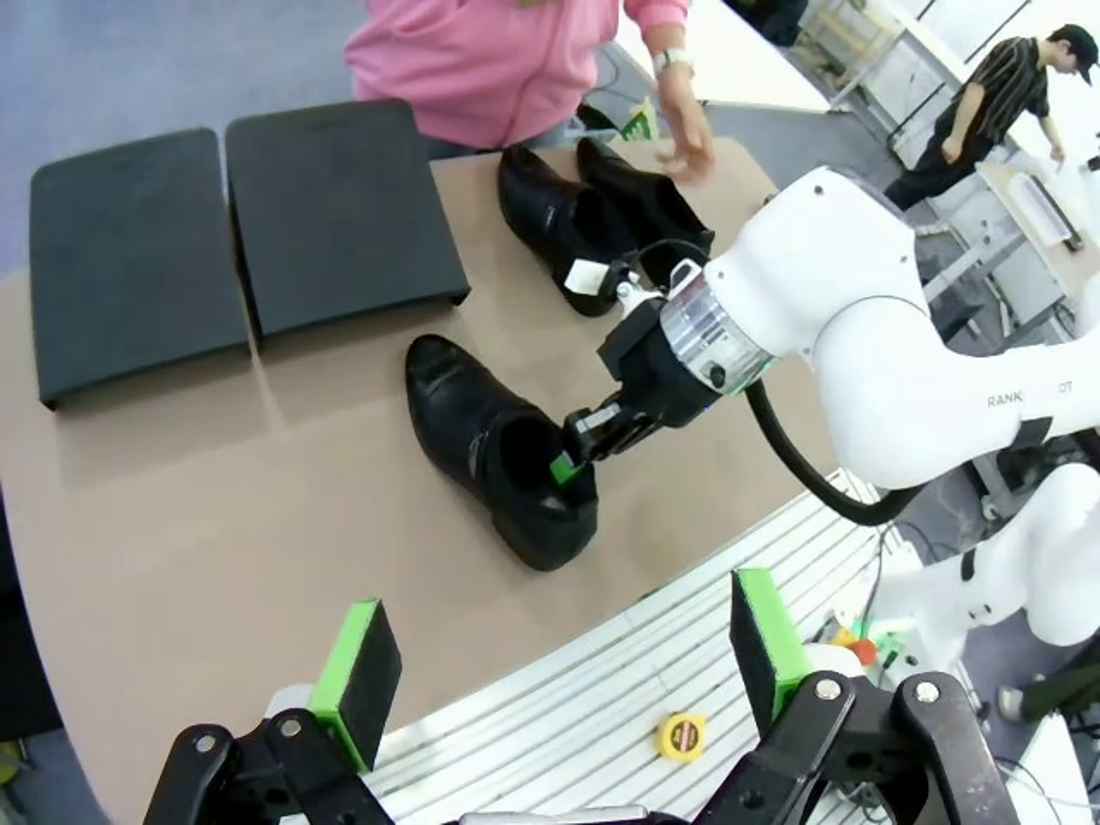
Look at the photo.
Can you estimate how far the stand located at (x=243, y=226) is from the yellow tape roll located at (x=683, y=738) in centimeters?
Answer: 74
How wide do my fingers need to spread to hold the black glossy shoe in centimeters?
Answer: 10
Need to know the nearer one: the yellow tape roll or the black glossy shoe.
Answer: black glossy shoe
